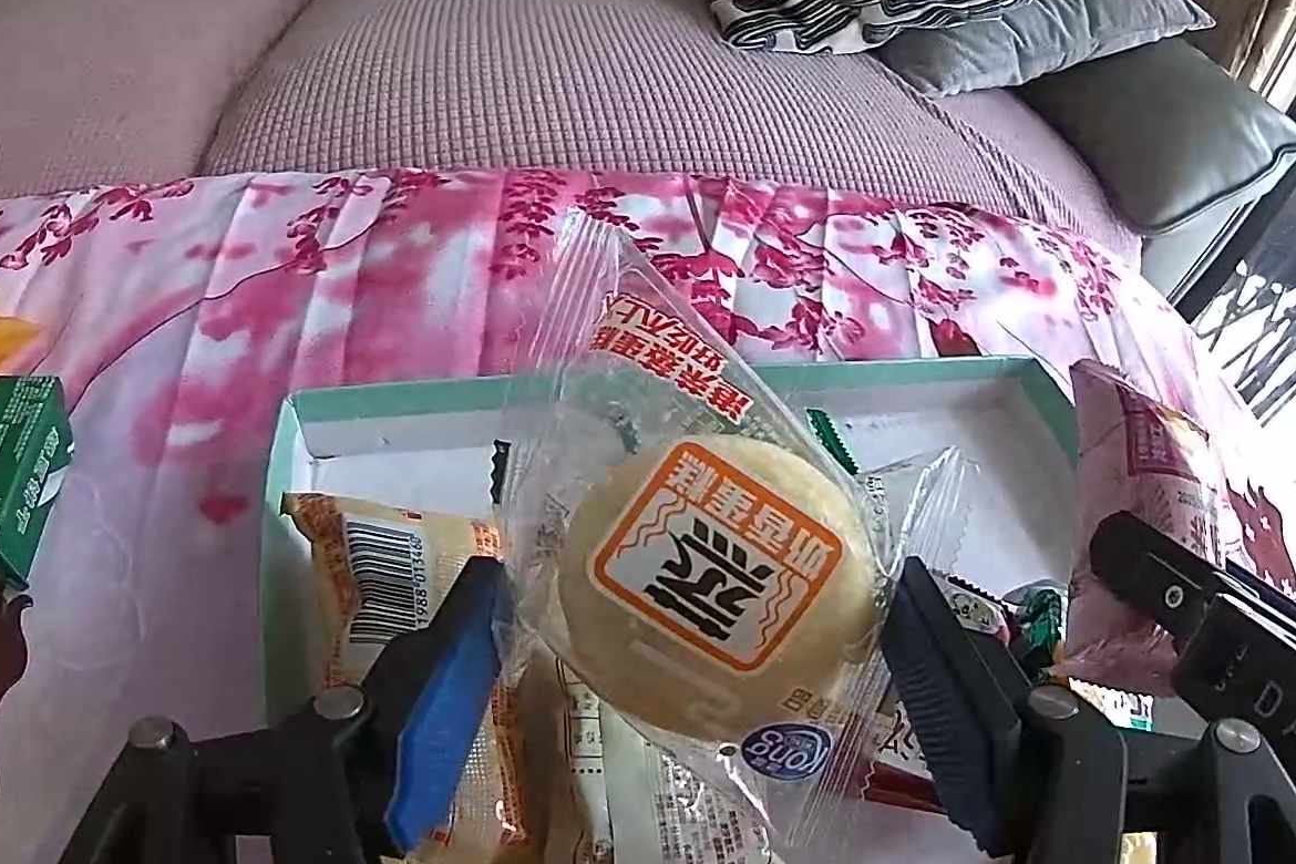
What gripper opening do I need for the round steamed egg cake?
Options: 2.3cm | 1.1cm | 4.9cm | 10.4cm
4.9cm
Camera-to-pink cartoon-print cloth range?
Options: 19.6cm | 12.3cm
19.6cm
